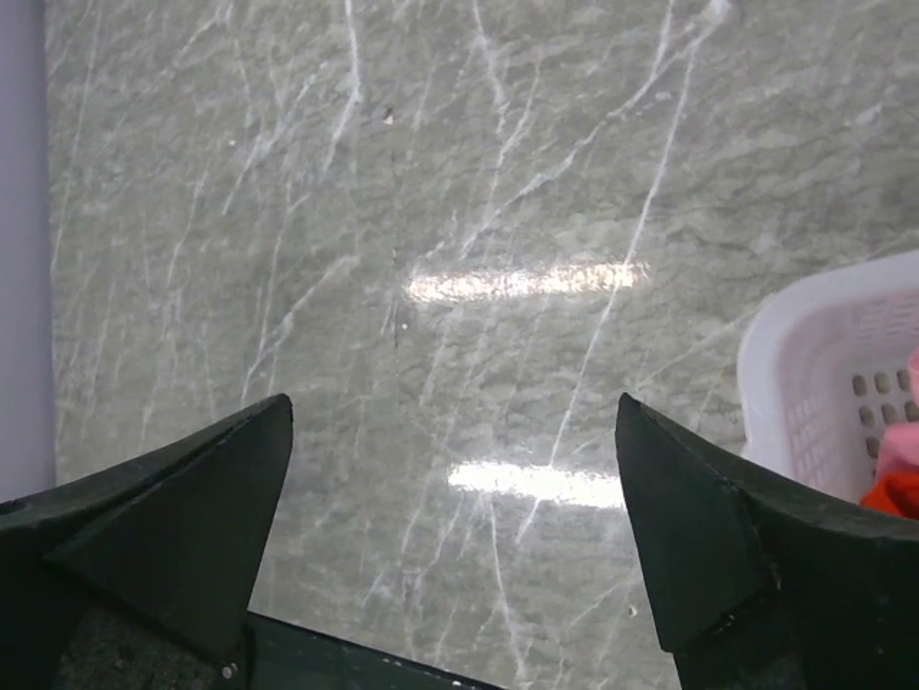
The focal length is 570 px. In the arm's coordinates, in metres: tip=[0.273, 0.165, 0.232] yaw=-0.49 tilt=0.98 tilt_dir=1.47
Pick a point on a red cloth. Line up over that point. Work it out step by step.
Red cloth: pixel (895, 495)
Going straight down, the gripper lands at: (647, 375)
Error right in the picture ≈ 0.119 m
Error up in the picture ≈ -0.050 m
Picture right, in the arm's axes = (cos(yaw), sin(yaw)) = (cos(-0.49), sin(-0.49)) = (0.882, -0.471)
Picture up, in the arm's axes = (-sin(yaw), cos(yaw)) = (0.471, 0.882)
Move = error right × picture right + error up × picture up = 0.119 × (0.882, -0.471) + (-0.050) × (0.471, 0.882) = (0.081, -0.100) m
Target = tip + move = (0.273, 0.165) + (0.081, -0.100) = (0.354, 0.065) m
Distance to move = √(0.081² + (-0.100)²) = 0.129 m
Lined up before moving (within 0.02 m)? 0.129 ≥ 0.02, so no
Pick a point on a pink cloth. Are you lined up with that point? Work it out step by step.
Pink cloth: pixel (898, 456)
Going straight down, the gripper lands at: (647, 375)
Error right in the picture ≈ 0.121 m
Error up in the picture ≈ -0.034 m
Picture right, in the arm's axes = (cos(yaw), sin(yaw)) = (cos(-0.49), sin(-0.49)) = (0.882, -0.471)
Picture up, in the arm's axes = (-sin(yaw), cos(yaw)) = (0.471, 0.882)
Move = error right × picture right + error up × picture up = 0.121 × (0.882, -0.471) + (-0.034) × (0.471, 0.882) = (0.091, -0.087) m
Target = tip + move = (0.273, 0.165) + (0.091, -0.087) = (0.364, 0.078) m
Distance to move = √(0.091² + (-0.087)²) = 0.126 m
Lined up (within 0.02 m)? 0.126 ≥ 0.02, so no
